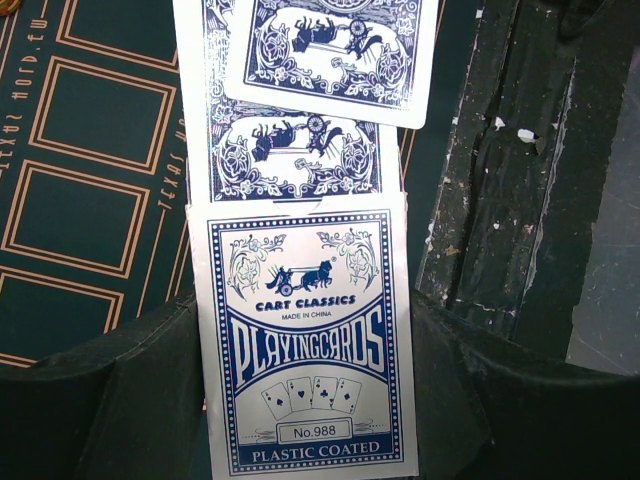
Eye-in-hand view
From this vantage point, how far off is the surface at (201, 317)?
11.5 centimetres
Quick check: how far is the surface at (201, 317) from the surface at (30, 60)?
34.7 centimetres
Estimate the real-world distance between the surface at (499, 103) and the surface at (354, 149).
32.0 centimetres
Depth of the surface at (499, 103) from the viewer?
37.1 centimetres
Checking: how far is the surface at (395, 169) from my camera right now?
11.9 centimetres
